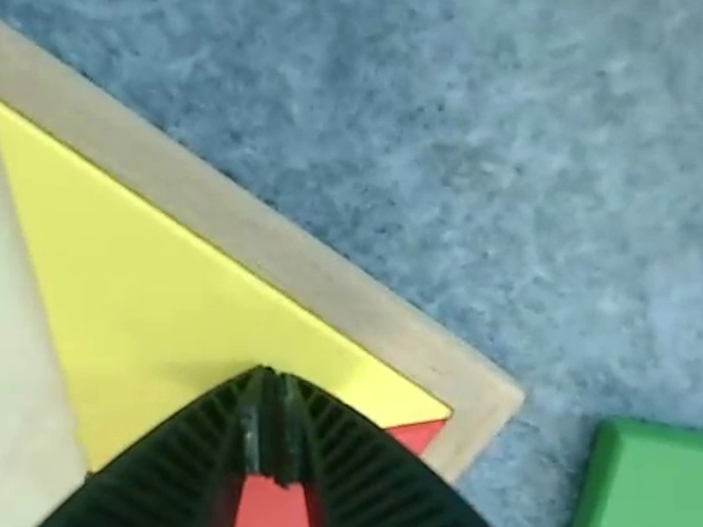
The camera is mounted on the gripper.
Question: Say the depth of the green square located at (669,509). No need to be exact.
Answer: 136 millimeters

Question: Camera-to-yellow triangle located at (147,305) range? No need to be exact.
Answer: 120 millimeters

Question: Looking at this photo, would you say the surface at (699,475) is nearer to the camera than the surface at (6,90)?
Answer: no

